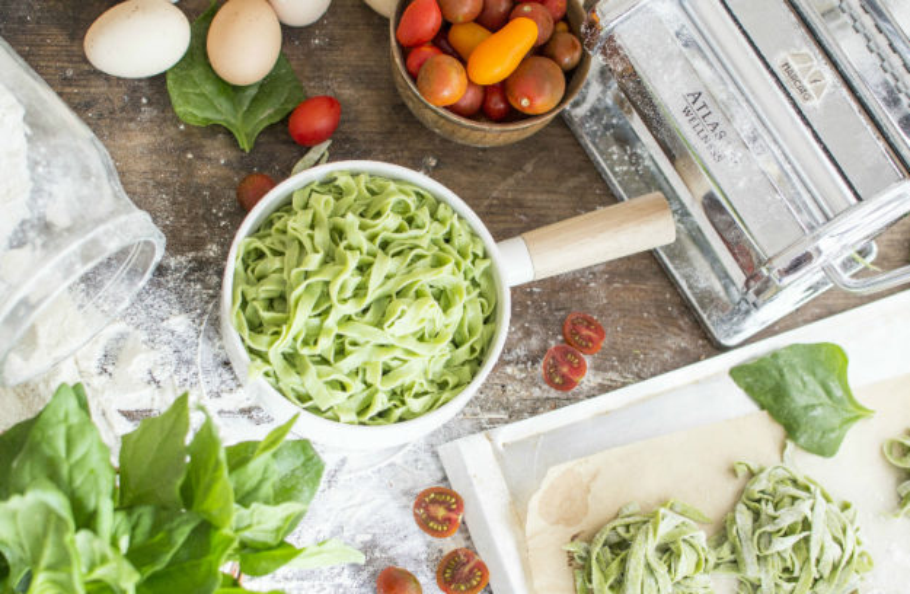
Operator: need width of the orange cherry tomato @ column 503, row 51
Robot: 2.3 centimetres
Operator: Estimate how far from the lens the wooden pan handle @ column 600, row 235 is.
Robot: 69.7 centimetres
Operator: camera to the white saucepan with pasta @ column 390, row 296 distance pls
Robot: 65.6 centimetres
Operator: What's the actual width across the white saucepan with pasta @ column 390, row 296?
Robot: 14.7 centimetres
